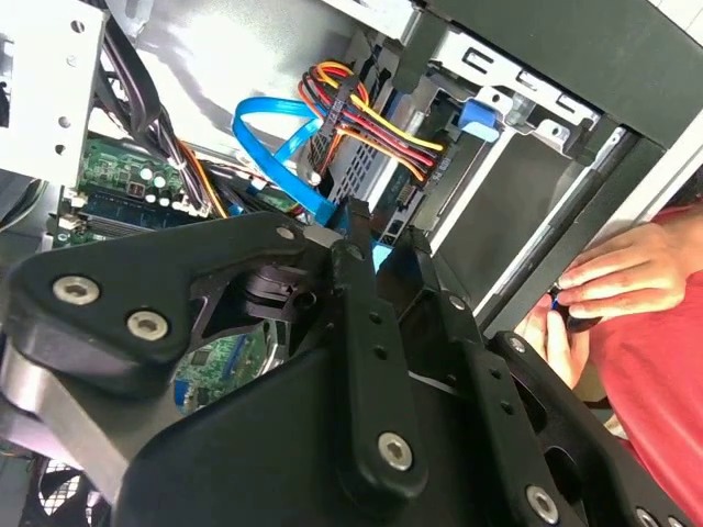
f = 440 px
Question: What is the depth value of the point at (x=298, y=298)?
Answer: 11.3 cm

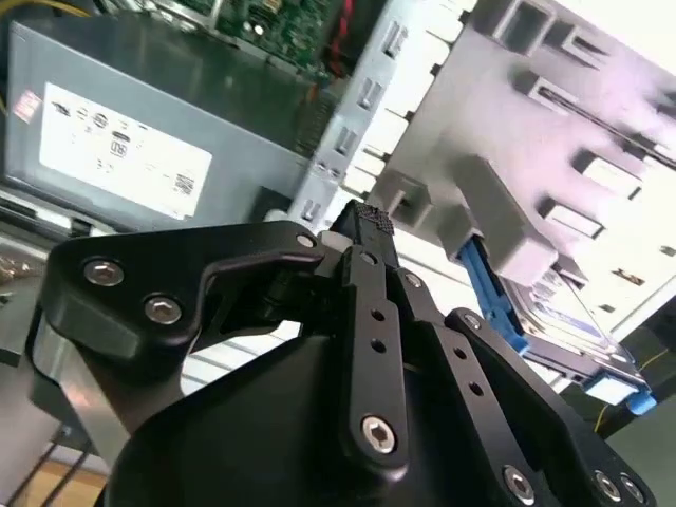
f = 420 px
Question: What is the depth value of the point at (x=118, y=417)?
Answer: 6.2 cm

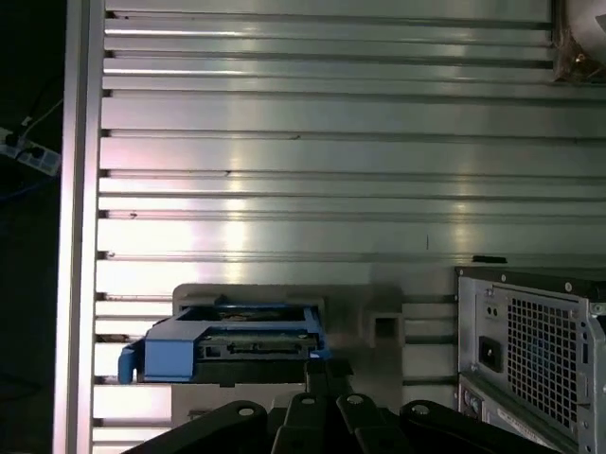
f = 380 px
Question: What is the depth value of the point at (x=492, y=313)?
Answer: 32.4 cm

